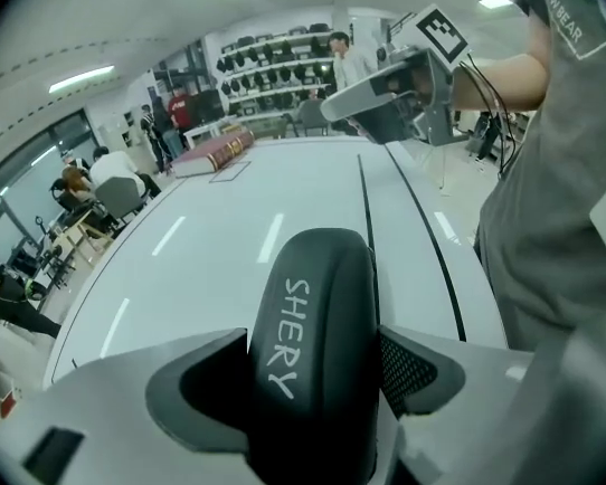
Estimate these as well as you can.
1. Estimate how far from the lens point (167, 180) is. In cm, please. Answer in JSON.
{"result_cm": 295.6}
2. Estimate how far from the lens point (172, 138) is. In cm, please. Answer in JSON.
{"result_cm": 238.6}
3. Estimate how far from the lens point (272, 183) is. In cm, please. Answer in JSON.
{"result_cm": 29.4}
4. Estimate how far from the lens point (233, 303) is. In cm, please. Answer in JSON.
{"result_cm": 14.9}
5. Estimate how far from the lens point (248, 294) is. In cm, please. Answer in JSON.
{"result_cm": 15.3}
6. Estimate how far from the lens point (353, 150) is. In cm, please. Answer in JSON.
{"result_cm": 37.1}
